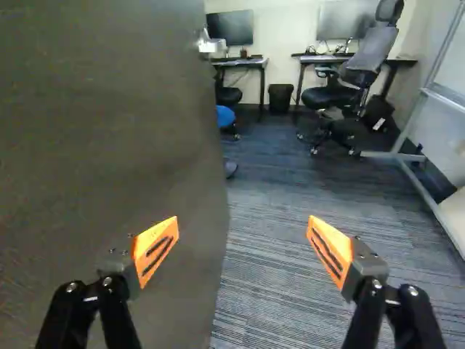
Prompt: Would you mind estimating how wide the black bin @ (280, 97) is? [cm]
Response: Around 32 centimeters.

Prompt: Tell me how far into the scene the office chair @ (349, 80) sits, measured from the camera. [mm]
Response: Around 1623 millimeters.

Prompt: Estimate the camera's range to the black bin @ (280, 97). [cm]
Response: Around 261 centimeters.

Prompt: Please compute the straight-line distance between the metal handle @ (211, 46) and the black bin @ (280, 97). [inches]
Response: Around 93 inches.

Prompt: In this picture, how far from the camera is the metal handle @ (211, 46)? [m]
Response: Around 0.53 meters.

